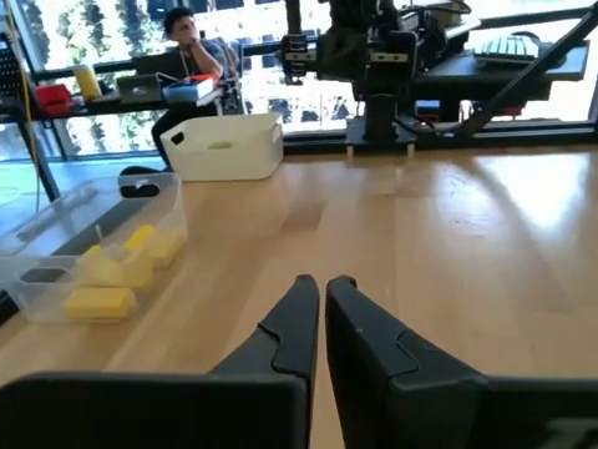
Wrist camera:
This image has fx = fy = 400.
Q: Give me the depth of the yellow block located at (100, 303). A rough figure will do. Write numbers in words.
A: thirty-eight centimetres
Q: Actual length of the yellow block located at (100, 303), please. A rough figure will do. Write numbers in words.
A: six centimetres
